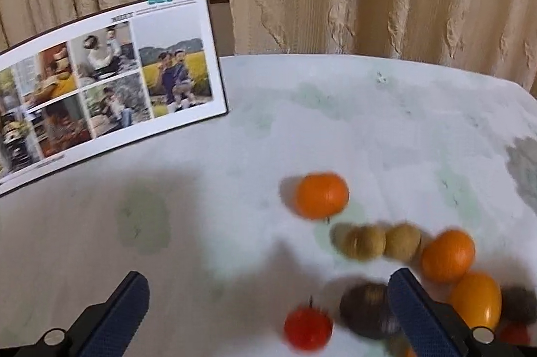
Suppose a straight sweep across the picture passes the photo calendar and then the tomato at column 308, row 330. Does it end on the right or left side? right
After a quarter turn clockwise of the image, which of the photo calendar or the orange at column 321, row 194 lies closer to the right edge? the photo calendar
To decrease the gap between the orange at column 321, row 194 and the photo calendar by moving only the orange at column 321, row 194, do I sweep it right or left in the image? left
